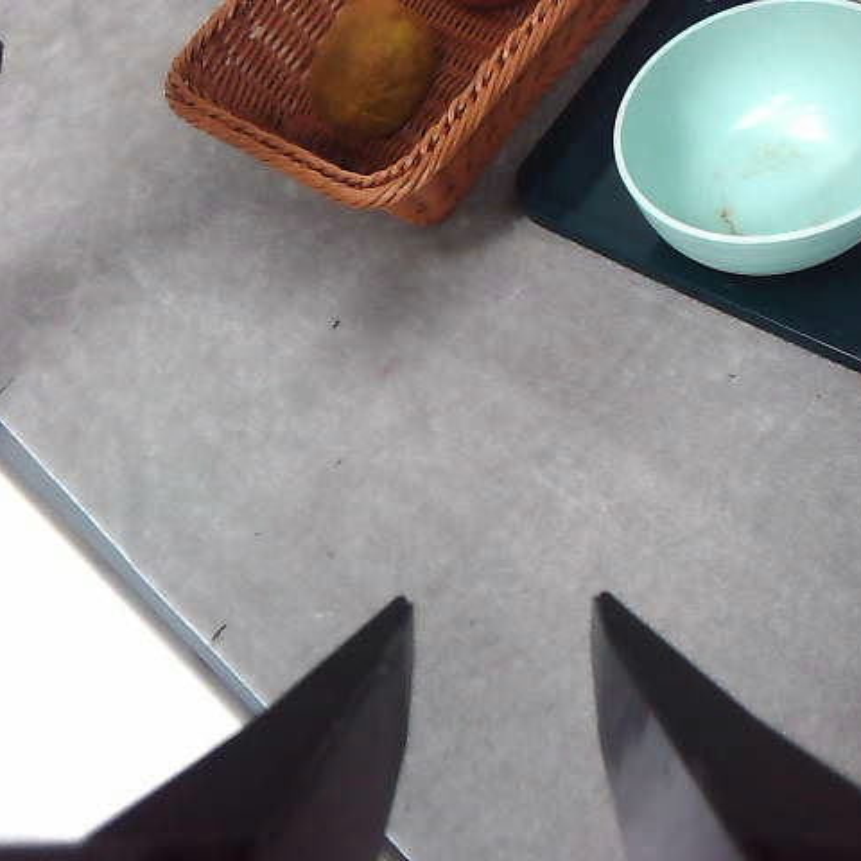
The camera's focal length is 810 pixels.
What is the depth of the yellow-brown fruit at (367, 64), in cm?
39.8
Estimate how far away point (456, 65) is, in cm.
45.0
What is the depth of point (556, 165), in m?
0.409
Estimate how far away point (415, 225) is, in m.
0.422
